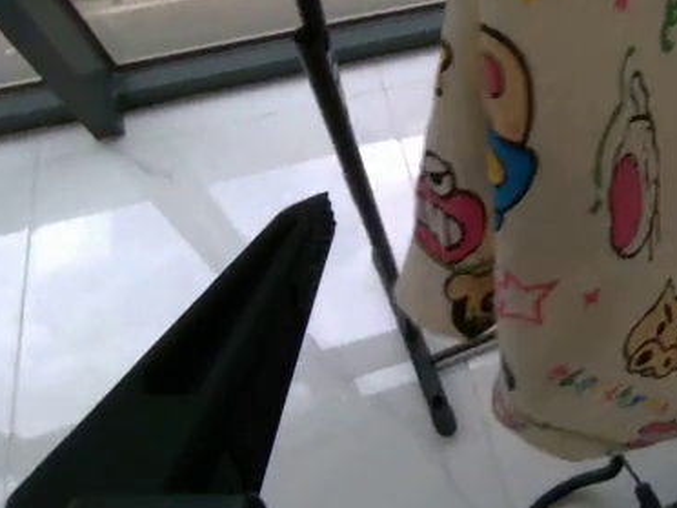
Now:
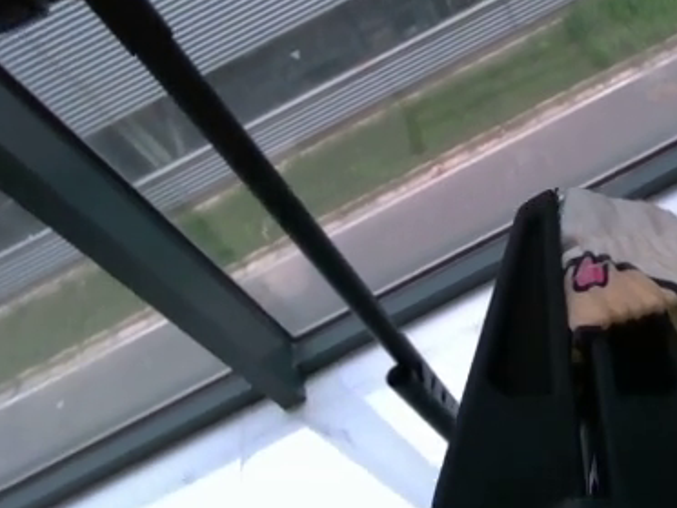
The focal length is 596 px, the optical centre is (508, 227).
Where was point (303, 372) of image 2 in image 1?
[123, 105]
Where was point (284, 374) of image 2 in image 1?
[103, 100]
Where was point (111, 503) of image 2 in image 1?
out of view
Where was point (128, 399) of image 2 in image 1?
out of view
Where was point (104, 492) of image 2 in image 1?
out of view
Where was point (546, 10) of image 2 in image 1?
out of view
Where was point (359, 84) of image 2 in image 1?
out of view
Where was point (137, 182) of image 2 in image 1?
out of view
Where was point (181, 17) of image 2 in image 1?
out of view
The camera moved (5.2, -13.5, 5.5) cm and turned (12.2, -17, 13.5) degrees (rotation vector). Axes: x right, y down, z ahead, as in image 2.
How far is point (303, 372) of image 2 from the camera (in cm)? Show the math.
Same point in image 1: (123, 105)
Lens distortion: small
Without the rotation = (123, 105) rotated by (-12.2, 17, -13.5) degrees = (338, 302)
Shift in y = 302 − 372 = -70 px
Pixels from centre = 302 − 227 = 75 px
Depth = (focal length × move down − pixels from centre × move ahead) ÷ shift = (596 × (-13.5) − 75 × 5.5) ÷ (-70) = (-8046 − 412.5) ÷ (-70) = -8458.5 ÷ (-70) = 120.8 cm
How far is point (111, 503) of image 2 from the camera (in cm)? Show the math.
Same point in image 1: out of view, so can't triangulate
Estimated depth ≈ 116.9 cm
